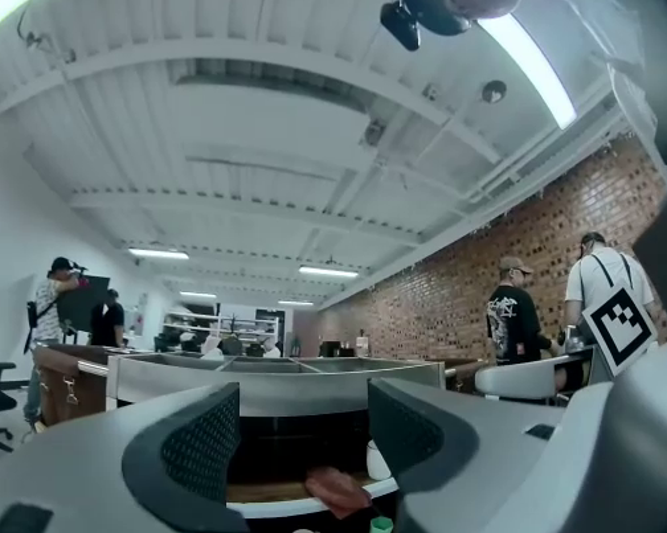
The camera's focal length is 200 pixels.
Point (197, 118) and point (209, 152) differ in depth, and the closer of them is point (197, 118).
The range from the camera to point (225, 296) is 4.4 meters.
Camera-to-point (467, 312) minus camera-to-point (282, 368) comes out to 1.9 meters.
